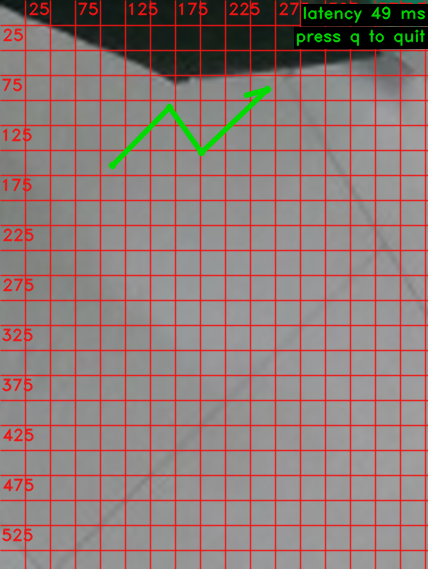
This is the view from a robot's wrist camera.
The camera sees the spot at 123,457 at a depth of 15.3 cm.
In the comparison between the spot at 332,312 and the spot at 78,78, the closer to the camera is the spot at 78,78.
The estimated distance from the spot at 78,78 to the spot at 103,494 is 7.1 cm.
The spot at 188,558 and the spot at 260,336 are 4.3 cm apart.
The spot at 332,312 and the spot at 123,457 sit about 5.1 cm from each other.
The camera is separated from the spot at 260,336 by 16.6 cm.
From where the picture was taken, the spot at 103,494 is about 15.1 cm away.
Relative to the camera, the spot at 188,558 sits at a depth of 15.9 cm.
